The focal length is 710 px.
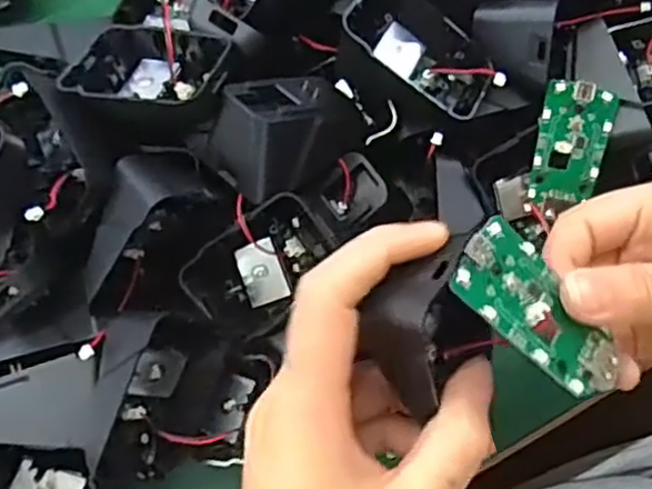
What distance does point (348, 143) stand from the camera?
0.324 metres

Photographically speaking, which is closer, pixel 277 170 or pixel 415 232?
pixel 415 232

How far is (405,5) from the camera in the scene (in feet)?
1.023

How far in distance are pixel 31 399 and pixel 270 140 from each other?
0.144 m

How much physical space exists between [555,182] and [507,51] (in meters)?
0.065

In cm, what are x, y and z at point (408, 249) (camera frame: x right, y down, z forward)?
(2.6, 0.1, 21.4)

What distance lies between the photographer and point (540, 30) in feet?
0.960

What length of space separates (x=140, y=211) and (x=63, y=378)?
0.262ft

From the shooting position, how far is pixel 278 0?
1.097 ft

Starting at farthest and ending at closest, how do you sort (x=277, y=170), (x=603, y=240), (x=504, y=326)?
(x=277, y=170) > (x=603, y=240) > (x=504, y=326)

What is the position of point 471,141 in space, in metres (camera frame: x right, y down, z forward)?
(0.072, -0.051, 0.338)

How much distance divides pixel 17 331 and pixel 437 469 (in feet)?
0.656

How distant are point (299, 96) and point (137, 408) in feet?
0.483

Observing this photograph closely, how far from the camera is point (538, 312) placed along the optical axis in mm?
216

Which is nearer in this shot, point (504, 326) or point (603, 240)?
point (504, 326)

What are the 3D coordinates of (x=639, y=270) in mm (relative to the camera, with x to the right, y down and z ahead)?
(104, 9, 222)

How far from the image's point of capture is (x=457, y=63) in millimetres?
312

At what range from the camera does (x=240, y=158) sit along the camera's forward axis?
0.991ft

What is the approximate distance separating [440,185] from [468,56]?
6.2cm

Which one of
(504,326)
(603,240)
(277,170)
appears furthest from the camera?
(277,170)

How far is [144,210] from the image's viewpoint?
289 mm

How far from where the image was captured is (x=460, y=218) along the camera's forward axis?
312mm
